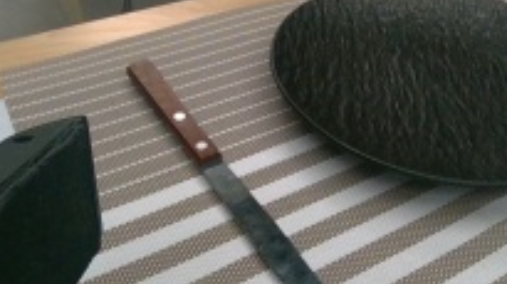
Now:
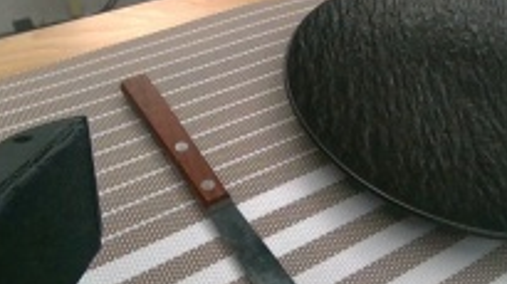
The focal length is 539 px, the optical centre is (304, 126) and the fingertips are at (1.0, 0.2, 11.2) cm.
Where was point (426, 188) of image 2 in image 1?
[392, 148]
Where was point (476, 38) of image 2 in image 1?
[444, 32]
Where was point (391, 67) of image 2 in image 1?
[367, 56]
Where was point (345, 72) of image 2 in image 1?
[325, 59]
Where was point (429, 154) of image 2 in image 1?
[396, 123]
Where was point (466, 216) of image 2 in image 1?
[425, 167]
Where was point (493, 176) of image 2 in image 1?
[452, 140]
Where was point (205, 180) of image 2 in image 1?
[200, 142]
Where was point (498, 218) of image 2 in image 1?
[453, 170]
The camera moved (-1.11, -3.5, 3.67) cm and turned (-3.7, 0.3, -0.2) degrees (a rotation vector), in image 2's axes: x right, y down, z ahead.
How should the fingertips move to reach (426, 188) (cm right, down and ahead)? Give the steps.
Same point in image 1: (392, 148)
Lens distortion: small
Corrected for the turn = (392, 148) rotated by (3.7, -0.3, 0.2) degrees = (389, 113)
Disparity in y = 113 - 188 = -75 px
Pixels from centre = 113 - 126 = -13 px
Depth = (focal length * move down - pixels from centre * move ahead) / disparity = (539 * (-3.5) - (-13) * 3.67) / (-75) = (-1886.5 - (-47.71)) / (-75) = -1838.79 / (-75) = 24.5 cm
Right of the camera = (x - centre x) * depth / focal length = (426 - 304) * 24.5 / 539 = 5.5 cm
Down from the camera = (y - centre y) * depth / focal length = (188 - 126) * 24.5 / 539 = 2.8 cm
Offset = (right, down, depth) - fingertips = (5.5, 2.8, 24.5) - (1.0, 0.2, 11.2) = (4.5, 2.6, 13.3) cm
Between the fingers? no
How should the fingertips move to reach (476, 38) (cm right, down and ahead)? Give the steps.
Same point in image 1: (444, 32)
Lens distortion: small
Corrected for the turn = (444, 32) rotated by (3.7, -0.3, 0.2) degrees = (443, -4)
Disparity in y = -4 - 38 = -42 px
Pixels from centre = -4 - 126 = -130 px
Depth = (focal length * move down - pixels from centre * move ahead) / disparity = (539 * (-3.5) - (-130) * 3.67) / (-42) = (-1886.5 - (-477.1)) / (-42) = -1409.4 / (-42) = 33.6 cm
Right of the camera = (x - centre x) * depth / focal length = (476 - 304) * 33.6 / 539 = 10.7 cm
Down from the camera = (y - centre y) * depth / focal length = (38 - 126) * 33.6 / 539 = -5.5 cm
Offset = (right, down, depth) - fingertips = (10.7, -5.5, 33.6) - (1.0, 0.2, 11.2) = (9.7, -5.7, 22.4) cm
Between the fingers? no
